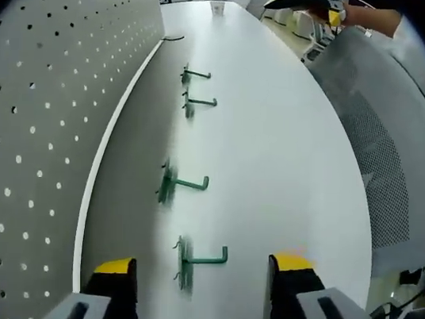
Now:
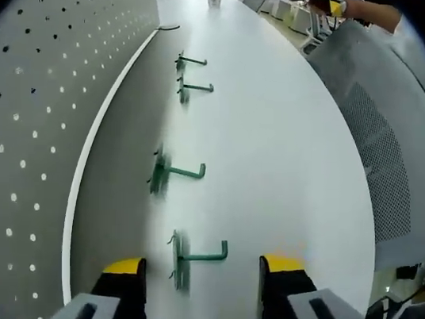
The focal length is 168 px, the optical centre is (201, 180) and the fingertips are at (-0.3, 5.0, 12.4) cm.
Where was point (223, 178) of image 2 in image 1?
[225, 189]
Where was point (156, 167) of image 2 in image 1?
[164, 179]
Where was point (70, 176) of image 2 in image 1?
[82, 187]
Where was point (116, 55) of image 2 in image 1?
[123, 68]
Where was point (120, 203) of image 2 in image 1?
[130, 212]
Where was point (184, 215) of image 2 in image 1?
[189, 222]
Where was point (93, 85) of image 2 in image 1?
[103, 98]
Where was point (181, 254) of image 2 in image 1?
[185, 258]
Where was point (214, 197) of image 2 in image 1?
[217, 206]
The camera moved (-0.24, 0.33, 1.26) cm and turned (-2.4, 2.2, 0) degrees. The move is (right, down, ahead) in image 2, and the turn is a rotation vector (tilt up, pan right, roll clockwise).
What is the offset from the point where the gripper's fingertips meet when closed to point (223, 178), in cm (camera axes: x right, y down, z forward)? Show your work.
Same point in image 1: (225, 189)
Lens distortion: small
Corrected for the turn = (225, 189) rotated by (2.4, -2.2, 0) degrees = (218, 182)
Parallax in x = 218 - 223 = -5 px, too small to triangulate
Estimated depth ≈ 14.6 cm
Right of the camera = (x - centre x) · depth / focal length = (223 - 201) · 14.6 / 168 = 1.9 cm
Down from the camera = (y - centre y) · depth / focal length = (178 - 180) · 14.6 / 168 = -0.2 cm
Offset = (right, down, depth) - fingertips = (1.9, -0.2, 14.6) - (-0.3, 5.0, 12.4) = (2.2, -5.2, 2.2) cm
Between the fingers? no
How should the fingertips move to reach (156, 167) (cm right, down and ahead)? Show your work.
Same point in image 1: (164, 179)
Lens distortion: small
Corrected for the turn = (164, 179) rotated by (2.4, -2.2, 0) degrees = (157, 172)
Parallax in y = 172 - 167 = 5 px, too small to triangulate
Estimated depth ≈ 14.1 cm
Right of the camera = (x - centre x) · depth / focal length = (156 - 201) · 14.1 / 168 = -3.8 cm
Down from the camera = (y - centre y) · depth / focal length = (167 - 180) · 14.1 / 168 = -1.1 cm
Offset = (right, down, depth) - fingertips = (-3.8, -1.1, 14.1) - (-0.3, 5.0, 12.4) = (-3.5, -6.1, 1.7) cm
Between the fingers? no
